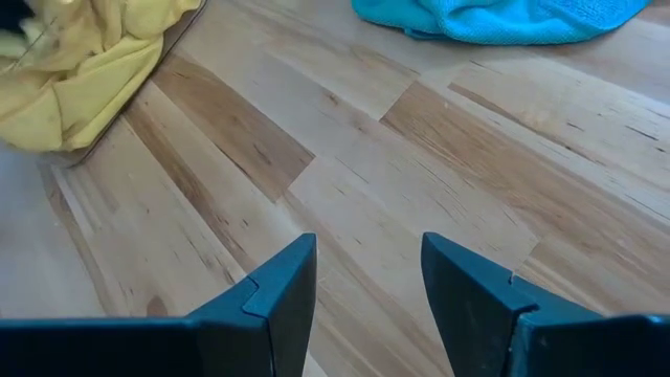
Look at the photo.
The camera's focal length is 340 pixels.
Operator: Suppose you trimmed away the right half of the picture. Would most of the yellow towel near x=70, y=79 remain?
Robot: Yes.
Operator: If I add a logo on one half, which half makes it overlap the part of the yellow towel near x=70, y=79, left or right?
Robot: Left.
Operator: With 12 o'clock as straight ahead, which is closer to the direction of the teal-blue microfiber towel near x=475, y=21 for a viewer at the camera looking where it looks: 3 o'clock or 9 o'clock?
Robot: 3 o'clock.
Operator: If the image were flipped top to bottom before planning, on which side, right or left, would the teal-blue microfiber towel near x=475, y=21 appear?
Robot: Right.
